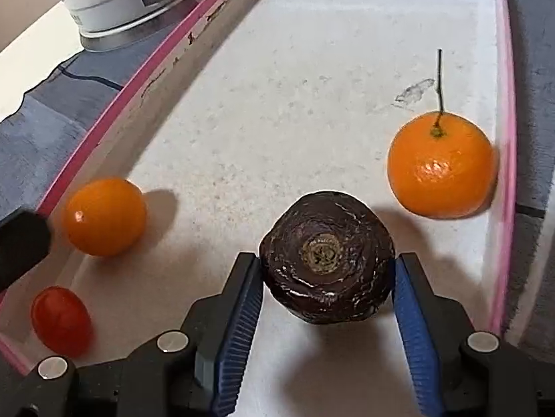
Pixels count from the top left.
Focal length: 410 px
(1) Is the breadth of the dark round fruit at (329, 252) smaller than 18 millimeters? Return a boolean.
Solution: False
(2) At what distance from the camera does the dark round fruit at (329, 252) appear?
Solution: Around 115 millimeters
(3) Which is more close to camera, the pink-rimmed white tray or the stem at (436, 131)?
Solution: The stem
